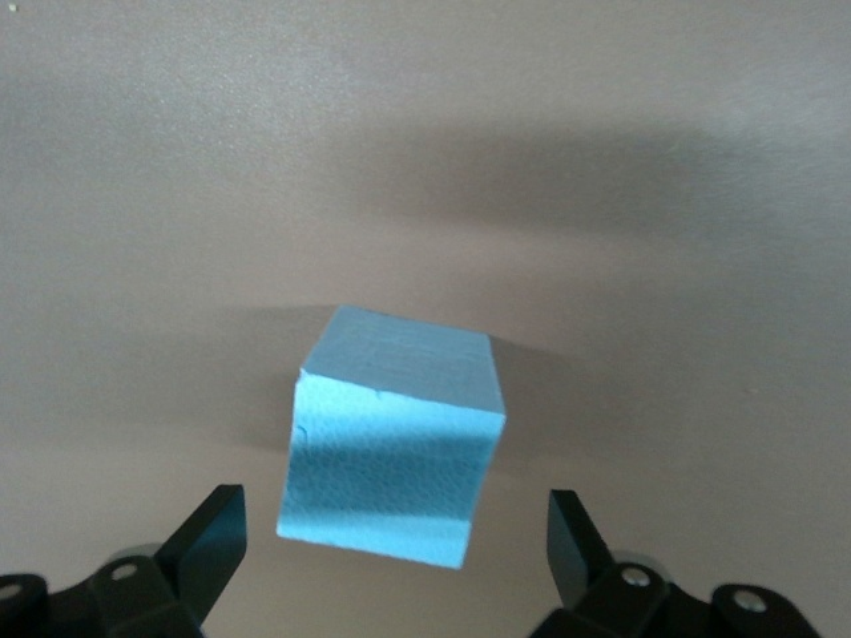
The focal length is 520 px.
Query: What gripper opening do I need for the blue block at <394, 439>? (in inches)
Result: It measures about 2 inches.
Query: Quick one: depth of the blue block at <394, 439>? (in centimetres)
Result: Looks like 14 centimetres.
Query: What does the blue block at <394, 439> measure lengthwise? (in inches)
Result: I'd put the blue block at <394, 439> at 3 inches.
